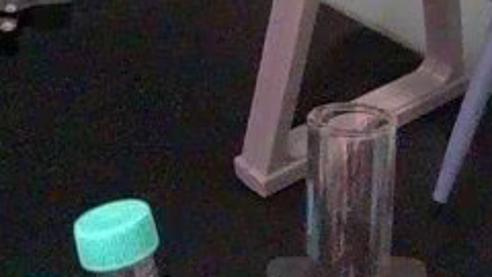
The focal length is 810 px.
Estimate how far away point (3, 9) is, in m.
0.34
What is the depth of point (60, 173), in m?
0.43
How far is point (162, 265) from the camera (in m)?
0.37
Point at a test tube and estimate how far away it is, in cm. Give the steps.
Position in the image: (351, 138)
Opposite edges: (311, 274), (389, 276)
Span in pixels = sqrt((389 - 311)^2 + (276 - 274)^2) = 78 px
True span ≈ 1.4 cm
Depth = focal length * true span / span in pixels = 810 * 1.4 / 78 = 14.5 cm
